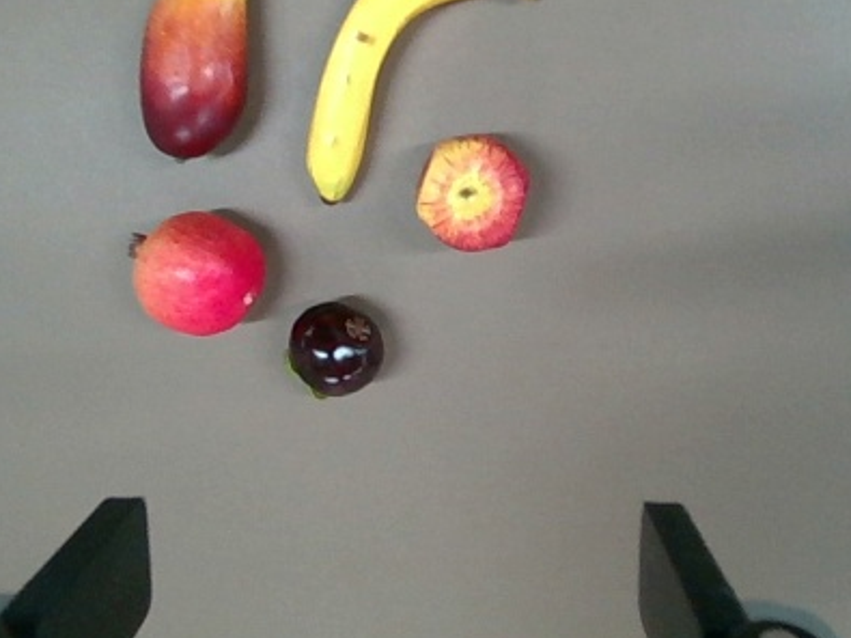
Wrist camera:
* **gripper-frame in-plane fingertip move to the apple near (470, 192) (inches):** 0.9 to the right and 2.2 up
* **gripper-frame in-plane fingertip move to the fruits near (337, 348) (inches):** 2.3 to the left and 1.7 down
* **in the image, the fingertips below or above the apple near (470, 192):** below
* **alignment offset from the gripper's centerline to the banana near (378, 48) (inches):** 1.2 to the left and 5.5 up
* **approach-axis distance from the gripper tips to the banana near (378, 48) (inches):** 14.0
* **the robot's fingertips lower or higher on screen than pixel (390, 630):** higher
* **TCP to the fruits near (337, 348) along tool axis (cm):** 35.3
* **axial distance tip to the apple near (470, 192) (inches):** 12.8
